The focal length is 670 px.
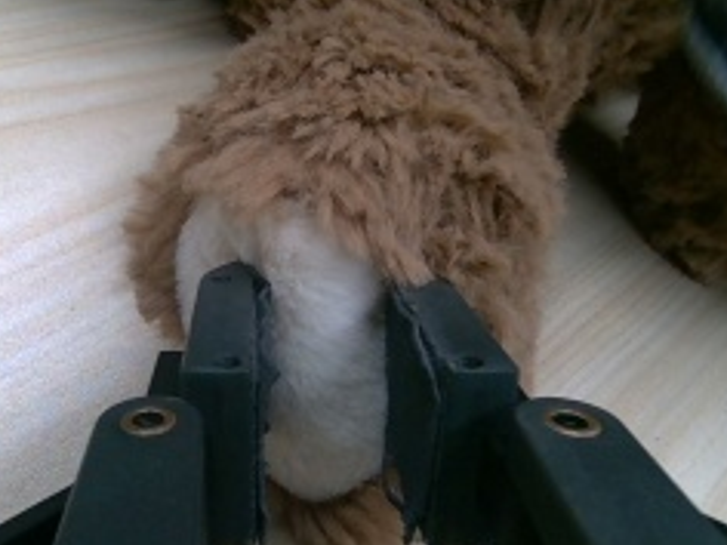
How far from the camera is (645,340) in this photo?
0.175m

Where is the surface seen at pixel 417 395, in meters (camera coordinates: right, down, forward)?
(0.006, 0.014, 0.075)

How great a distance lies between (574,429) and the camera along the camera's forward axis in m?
0.069

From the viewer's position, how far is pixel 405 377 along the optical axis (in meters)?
0.080

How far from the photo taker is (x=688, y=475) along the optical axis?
0.152 metres

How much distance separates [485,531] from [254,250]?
42 millimetres

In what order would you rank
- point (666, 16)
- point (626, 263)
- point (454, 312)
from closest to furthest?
1. point (454, 312)
2. point (666, 16)
3. point (626, 263)

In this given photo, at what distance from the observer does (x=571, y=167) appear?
0.688 ft

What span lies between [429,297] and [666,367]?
11.0cm

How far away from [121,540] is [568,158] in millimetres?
189

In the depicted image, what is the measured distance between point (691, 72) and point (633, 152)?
0.095 feet

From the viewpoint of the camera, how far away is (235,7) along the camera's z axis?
173mm

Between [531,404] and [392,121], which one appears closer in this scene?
[531,404]

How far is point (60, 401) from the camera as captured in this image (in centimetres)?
10.2

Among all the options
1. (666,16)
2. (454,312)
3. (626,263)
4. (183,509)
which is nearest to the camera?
(183,509)

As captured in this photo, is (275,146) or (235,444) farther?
(275,146)

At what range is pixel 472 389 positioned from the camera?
0.070 m

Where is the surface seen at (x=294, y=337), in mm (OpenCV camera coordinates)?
(-9, 8, 83)

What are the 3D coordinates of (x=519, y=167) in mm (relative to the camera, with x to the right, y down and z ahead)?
(22, -15, 102)

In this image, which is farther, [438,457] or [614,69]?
[614,69]

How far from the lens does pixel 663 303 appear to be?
18.7 cm

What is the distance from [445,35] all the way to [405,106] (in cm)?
2.6

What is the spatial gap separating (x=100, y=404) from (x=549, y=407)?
7.1 cm
